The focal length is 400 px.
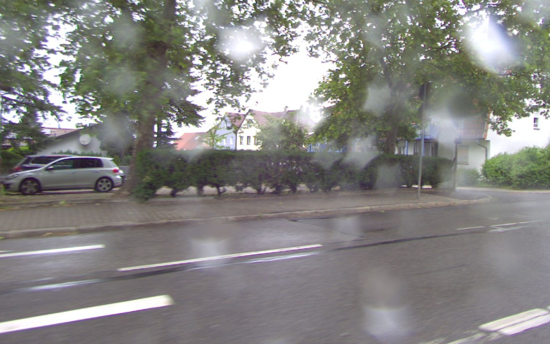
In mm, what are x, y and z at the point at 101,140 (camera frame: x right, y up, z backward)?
(-14457, 2568, -33632)

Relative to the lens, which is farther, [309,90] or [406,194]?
[309,90]

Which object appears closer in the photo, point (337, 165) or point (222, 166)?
point (222, 166)

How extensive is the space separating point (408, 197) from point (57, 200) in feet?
31.5

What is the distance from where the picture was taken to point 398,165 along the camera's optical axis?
14.9m

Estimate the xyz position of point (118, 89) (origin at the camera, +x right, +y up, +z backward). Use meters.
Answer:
(-3.55, 1.81, -9.12)

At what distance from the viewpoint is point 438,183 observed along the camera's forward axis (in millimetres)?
17146

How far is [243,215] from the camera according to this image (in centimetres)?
928

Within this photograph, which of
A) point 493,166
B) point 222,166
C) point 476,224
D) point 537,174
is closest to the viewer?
point 476,224

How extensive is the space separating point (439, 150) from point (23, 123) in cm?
2801

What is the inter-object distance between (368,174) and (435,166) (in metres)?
3.21

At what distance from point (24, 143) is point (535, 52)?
37.4m

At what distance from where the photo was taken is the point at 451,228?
769 cm

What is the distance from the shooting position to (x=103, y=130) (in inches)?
1275

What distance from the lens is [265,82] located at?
1490 cm

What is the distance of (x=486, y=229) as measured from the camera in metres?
7.61

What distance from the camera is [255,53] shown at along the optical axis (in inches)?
500

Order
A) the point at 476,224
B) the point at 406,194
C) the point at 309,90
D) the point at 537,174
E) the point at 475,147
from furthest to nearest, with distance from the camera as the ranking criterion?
the point at 475,147 > the point at 537,174 > the point at 309,90 > the point at 406,194 > the point at 476,224

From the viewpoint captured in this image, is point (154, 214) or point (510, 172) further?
point (510, 172)

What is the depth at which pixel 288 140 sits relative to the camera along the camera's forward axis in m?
27.4

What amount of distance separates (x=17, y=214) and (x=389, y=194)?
9.88 m

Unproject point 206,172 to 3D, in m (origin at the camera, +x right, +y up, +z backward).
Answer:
(-1.89, -0.01, -11.20)

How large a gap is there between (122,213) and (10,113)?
31.5 metres
